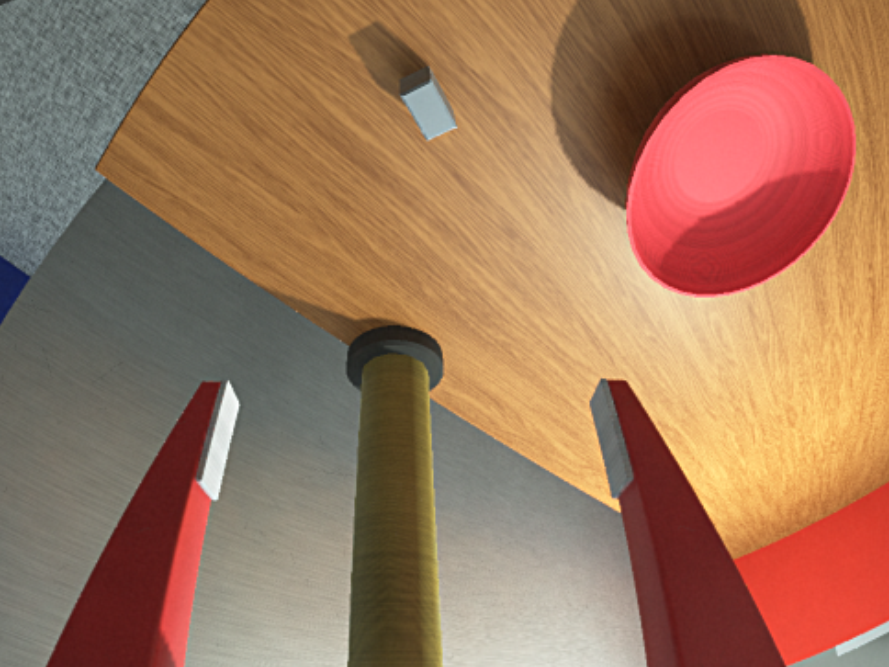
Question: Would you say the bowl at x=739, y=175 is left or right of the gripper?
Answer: Right, that's it.

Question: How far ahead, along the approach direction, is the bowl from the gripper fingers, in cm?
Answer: Estimated 23.0cm.

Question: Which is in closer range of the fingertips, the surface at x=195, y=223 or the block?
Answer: My pick is the block.

